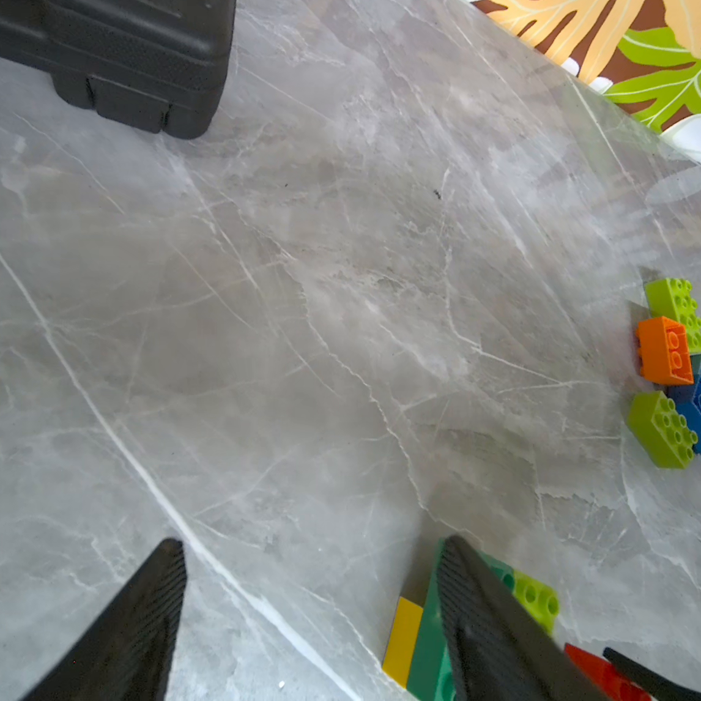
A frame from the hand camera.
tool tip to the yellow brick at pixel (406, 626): 5.7in
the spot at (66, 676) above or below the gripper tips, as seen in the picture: below
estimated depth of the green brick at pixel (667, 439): 12.3in
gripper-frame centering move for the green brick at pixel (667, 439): right by 10.7in, then down by 4.9in
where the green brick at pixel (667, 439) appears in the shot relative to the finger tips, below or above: above
